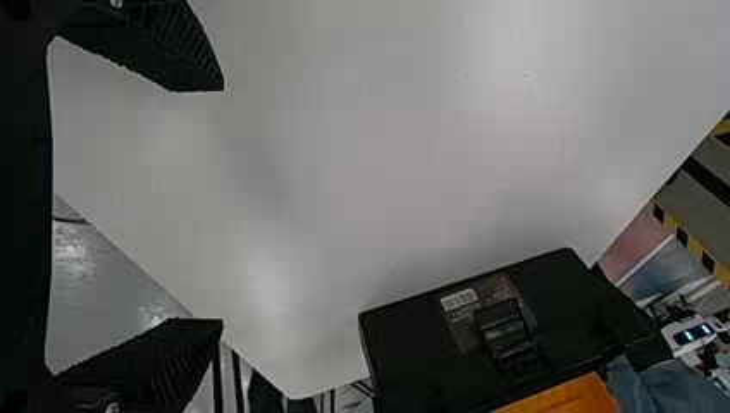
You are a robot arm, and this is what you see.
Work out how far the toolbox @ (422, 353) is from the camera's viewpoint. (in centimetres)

Roughly 45.7cm from the viewpoint.

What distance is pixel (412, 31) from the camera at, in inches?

8.5in or so.

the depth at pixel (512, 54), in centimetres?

Its depth is about 24.9cm.

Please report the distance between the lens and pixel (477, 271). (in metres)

Somewhere near 0.516m.

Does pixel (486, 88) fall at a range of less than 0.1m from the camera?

no

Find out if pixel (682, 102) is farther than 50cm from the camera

no

